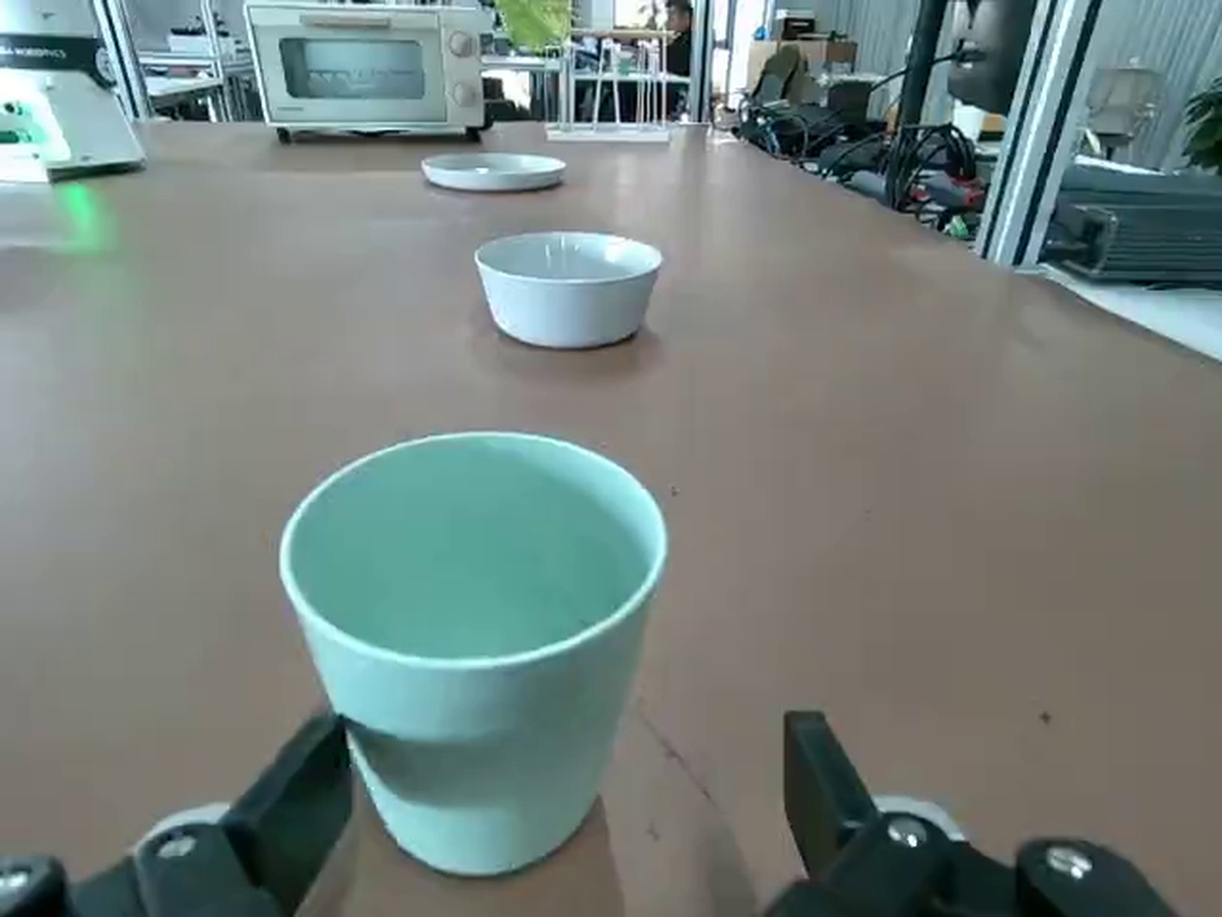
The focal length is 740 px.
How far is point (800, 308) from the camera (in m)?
0.541
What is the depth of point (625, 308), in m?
0.449
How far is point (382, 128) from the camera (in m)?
1.258
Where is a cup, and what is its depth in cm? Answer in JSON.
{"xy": [468, 574], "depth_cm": 19.0}
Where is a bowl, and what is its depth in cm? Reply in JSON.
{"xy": [566, 291], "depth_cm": 42.3}
